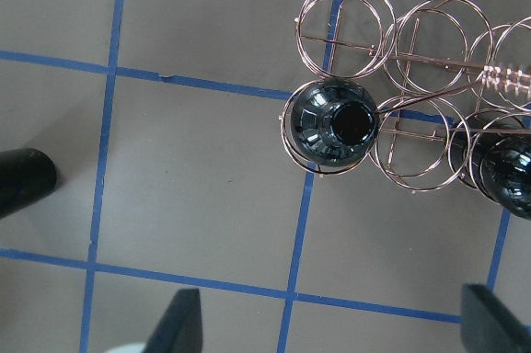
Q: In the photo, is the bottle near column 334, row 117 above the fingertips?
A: Yes.
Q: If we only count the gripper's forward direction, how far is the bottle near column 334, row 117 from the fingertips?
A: Still 0.086 m.
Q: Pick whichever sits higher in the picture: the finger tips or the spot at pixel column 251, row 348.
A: The finger tips are higher in the picture.
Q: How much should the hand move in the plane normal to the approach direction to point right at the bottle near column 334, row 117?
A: Shift 0.009 m right and 0.063 m up.
